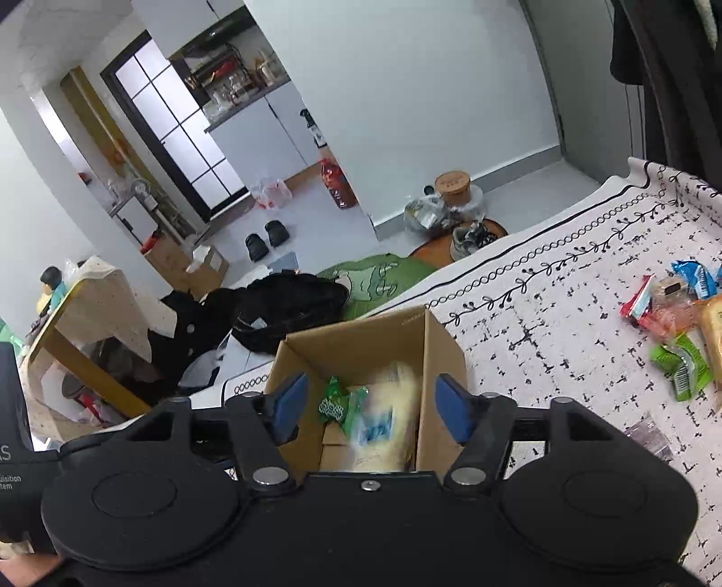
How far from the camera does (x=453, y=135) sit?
1.174 meters

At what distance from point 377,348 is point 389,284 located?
0.881 m

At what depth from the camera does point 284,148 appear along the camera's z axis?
221.0 cm

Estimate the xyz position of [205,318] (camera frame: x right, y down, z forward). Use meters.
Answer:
(-0.709, 0.091, 1.328)

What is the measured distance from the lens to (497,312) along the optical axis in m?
0.338

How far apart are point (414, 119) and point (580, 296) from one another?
3.473 ft

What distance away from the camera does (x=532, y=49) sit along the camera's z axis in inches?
36.98

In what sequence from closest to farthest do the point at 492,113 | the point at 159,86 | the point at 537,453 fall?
1. the point at 537,453
2. the point at 492,113
3. the point at 159,86

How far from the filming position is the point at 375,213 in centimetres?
136.6

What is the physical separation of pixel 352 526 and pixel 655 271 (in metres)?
0.377

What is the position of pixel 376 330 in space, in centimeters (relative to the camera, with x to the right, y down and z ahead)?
(0.5, 2.9, 29.4)

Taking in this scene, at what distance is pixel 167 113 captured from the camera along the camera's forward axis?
2.247 metres

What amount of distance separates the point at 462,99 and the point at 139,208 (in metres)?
2.554

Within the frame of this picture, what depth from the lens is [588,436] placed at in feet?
0.225

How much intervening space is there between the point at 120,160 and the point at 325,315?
2735mm

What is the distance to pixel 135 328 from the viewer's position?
3.155 feet

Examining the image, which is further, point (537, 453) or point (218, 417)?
point (537, 453)

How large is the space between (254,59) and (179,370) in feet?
7.823

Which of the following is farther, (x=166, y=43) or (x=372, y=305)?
(x=166, y=43)

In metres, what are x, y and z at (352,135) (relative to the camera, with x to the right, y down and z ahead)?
(-0.069, -0.594, 1.142)

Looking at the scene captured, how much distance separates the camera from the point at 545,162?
125.5 cm

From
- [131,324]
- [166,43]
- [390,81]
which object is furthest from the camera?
[166,43]

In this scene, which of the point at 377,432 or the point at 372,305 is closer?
the point at 377,432
